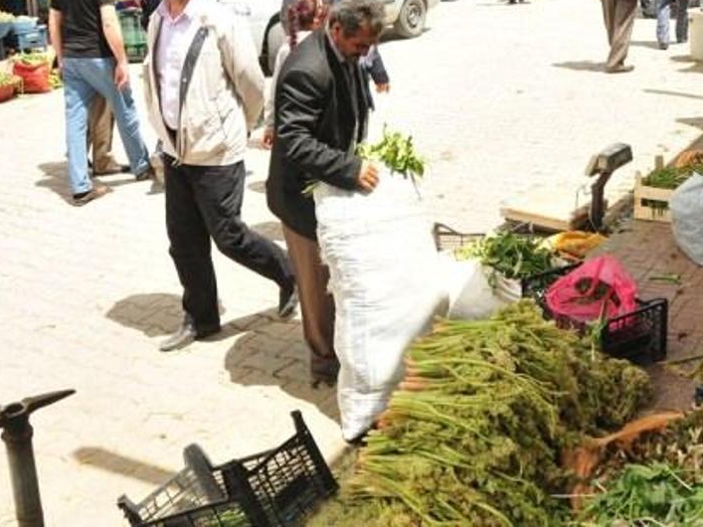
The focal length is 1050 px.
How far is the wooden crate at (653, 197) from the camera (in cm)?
677.3
